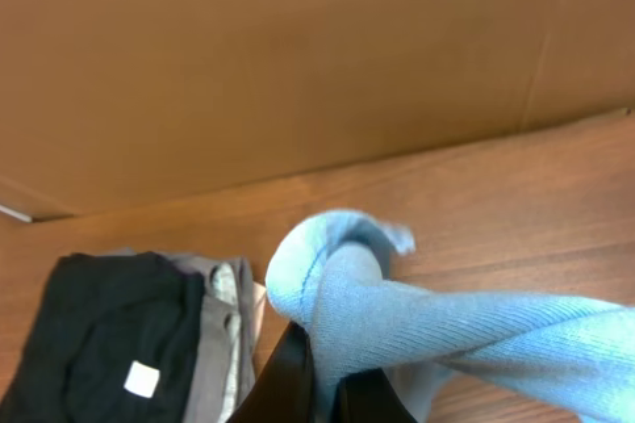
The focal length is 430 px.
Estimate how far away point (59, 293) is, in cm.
46.4
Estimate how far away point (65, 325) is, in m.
0.446
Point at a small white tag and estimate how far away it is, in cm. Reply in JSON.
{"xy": [143, 376], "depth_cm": 43.0}
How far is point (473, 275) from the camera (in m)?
0.494
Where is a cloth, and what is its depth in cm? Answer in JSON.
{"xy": [120, 306], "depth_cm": 43.1}
